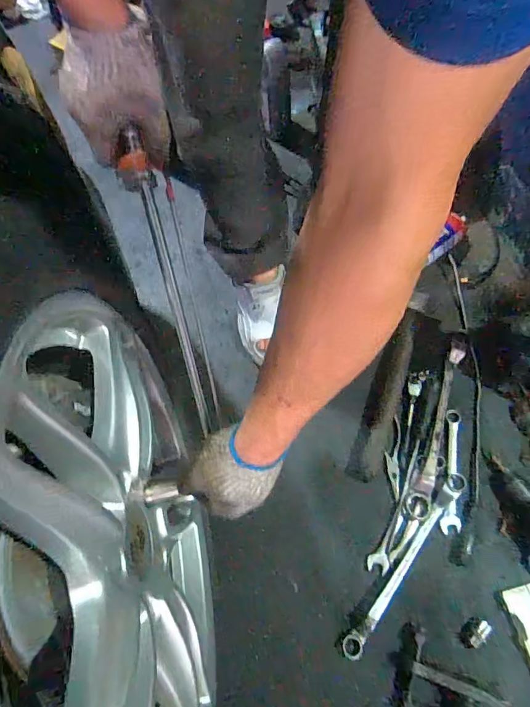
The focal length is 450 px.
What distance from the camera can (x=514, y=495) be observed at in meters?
0.771

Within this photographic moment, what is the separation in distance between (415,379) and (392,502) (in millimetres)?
237

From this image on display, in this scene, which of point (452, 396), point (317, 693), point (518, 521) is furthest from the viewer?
point (452, 396)

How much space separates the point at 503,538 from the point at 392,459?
0.215 meters

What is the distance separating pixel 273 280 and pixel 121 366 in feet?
1.355

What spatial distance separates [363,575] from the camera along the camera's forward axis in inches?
29.29

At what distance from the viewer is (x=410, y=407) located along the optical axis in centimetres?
84.0

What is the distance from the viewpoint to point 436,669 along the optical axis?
676 mm

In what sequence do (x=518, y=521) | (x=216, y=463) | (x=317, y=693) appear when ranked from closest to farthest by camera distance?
(x=216, y=463), (x=317, y=693), (x=518, y=521)

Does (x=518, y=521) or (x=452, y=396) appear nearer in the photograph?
(x=518, y=521)

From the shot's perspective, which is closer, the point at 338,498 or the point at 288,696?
the point at 288,696

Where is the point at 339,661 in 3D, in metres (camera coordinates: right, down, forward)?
(0.116, 0.483, 0.698)

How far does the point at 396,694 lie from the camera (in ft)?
2.193

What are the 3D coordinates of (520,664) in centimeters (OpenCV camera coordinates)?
(38.9, 47.2, 67.7)

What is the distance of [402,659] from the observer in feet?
2.263

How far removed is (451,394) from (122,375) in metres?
0.644

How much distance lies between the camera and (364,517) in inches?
30.85

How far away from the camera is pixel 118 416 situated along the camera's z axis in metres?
0.471

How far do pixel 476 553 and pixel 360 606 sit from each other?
212 mm

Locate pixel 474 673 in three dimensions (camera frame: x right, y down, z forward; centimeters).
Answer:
(31.5, 48.1, 66.9)

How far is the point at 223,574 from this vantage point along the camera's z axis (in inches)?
30.69

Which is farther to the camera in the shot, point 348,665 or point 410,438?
point 410,438

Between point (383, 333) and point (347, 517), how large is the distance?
0.589 meters
